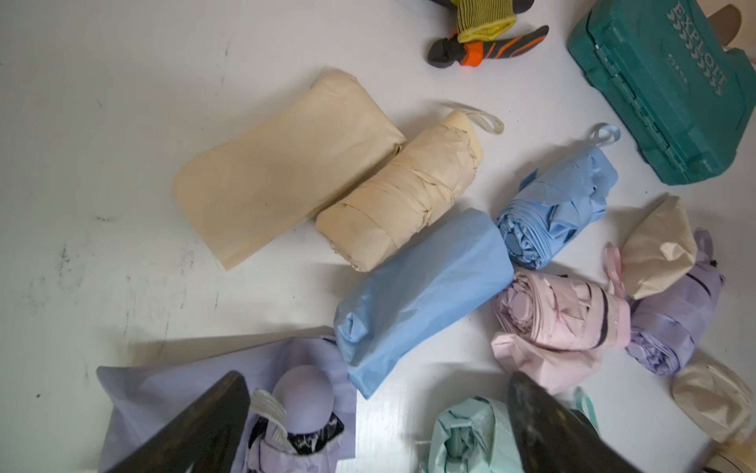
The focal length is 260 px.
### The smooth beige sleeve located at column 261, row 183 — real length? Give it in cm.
17.2 centimetres

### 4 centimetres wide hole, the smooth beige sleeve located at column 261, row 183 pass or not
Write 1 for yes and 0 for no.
0

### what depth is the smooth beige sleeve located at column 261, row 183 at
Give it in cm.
21.8 centimetres

